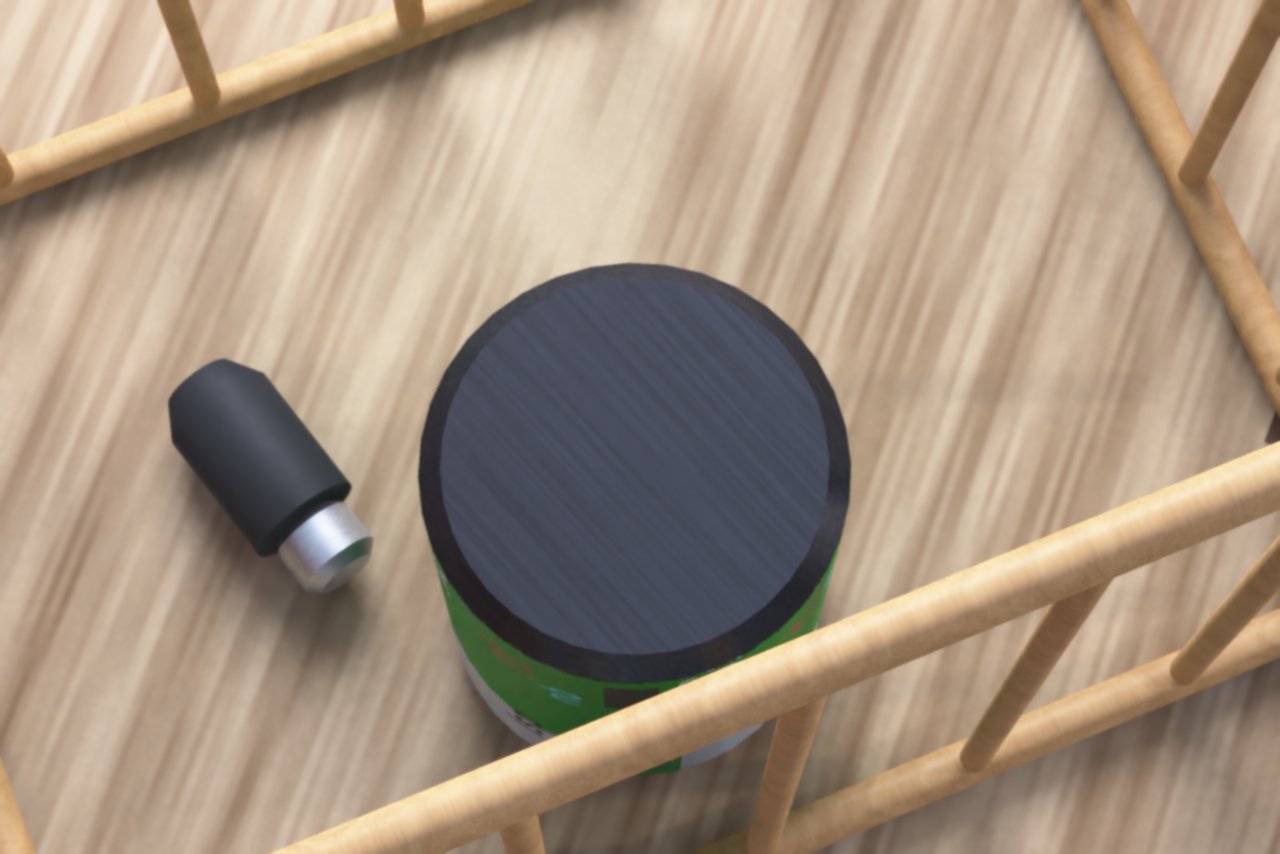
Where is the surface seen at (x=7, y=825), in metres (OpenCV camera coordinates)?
(-0.124, 0.078, 0.634)

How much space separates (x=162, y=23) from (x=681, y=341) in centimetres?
18.5

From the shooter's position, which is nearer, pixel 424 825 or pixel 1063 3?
pixel 424 825

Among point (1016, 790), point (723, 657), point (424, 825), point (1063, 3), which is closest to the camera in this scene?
point (424, 825)

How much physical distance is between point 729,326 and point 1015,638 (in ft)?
0.426

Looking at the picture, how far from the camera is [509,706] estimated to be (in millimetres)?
615

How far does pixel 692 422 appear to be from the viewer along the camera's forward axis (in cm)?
55.2

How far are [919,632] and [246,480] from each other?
224 mm

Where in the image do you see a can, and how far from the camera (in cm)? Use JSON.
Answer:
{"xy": [629, 493], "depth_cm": 54.9}

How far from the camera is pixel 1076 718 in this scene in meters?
0.640

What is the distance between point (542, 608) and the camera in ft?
1.783

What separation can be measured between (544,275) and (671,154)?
0.038 meters

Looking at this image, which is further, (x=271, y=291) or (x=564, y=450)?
(x=271, y=291)

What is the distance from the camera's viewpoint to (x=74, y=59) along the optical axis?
0.686 m

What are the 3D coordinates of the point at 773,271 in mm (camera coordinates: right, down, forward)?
(28, -32, 674)

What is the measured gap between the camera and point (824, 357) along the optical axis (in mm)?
669

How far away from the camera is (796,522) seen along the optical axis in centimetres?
54.7

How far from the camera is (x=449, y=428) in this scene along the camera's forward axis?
1.809 feet
